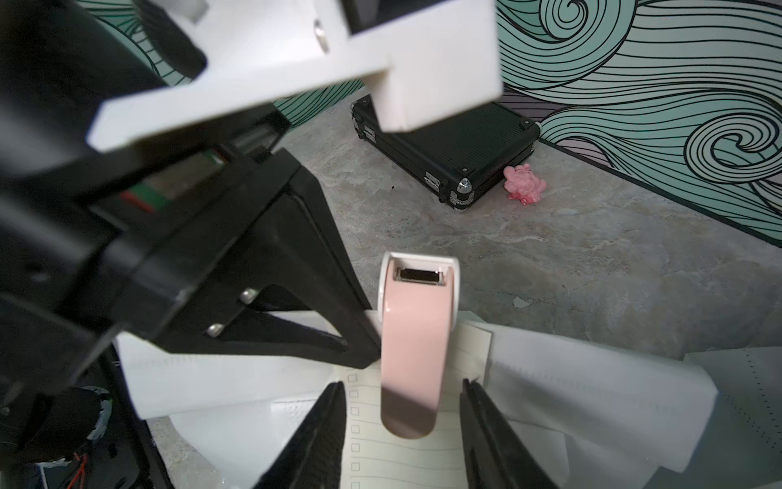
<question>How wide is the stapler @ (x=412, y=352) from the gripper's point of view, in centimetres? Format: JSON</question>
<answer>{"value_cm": 2.5}</answer>
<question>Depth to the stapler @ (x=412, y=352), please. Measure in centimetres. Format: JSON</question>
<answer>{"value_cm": 10.5}</answer>
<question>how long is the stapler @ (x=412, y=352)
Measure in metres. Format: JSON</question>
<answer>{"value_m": 0.073}</answer>
